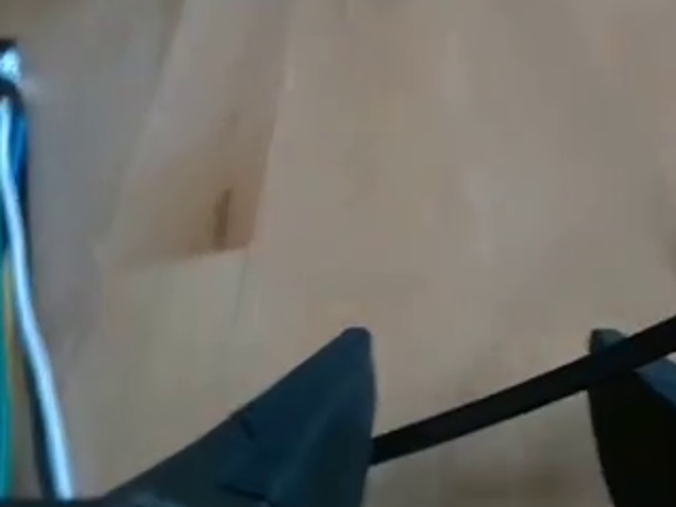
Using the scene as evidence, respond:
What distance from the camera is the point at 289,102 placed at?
0.167 m

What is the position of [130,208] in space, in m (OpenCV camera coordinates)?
(-0.047, -0.010, 0.166)

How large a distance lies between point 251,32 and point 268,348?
0.102 m

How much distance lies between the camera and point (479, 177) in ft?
0.436

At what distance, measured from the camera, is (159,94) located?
0.190 meters

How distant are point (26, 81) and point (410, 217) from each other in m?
0.149

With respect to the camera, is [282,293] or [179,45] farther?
[179,45]

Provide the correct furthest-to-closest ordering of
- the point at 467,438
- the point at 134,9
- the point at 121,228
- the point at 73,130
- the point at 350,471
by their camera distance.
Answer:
the point at 134,9
the point at 73,130
the point at 121,228
the point at 467,438
the point at 350,471

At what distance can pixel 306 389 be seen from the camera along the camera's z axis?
0.081 meters

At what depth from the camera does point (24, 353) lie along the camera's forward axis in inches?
5.89

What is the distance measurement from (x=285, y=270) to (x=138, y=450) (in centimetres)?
4.1

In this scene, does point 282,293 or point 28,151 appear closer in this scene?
point 282,293

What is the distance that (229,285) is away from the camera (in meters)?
0.140

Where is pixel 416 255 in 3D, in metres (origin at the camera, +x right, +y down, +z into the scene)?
(0.015, 0.000, 0.129)

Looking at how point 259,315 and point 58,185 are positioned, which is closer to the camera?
point 259,315

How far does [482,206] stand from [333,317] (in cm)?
3.5

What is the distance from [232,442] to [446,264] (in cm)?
6.6

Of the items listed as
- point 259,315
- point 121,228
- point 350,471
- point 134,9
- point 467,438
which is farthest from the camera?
point 134,9

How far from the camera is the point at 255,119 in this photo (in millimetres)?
168

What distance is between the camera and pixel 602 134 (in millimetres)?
125

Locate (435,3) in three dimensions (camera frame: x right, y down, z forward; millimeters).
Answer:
(25, -63, 170)

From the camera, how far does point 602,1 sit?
0.148m

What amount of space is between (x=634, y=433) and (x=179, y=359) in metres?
0.084
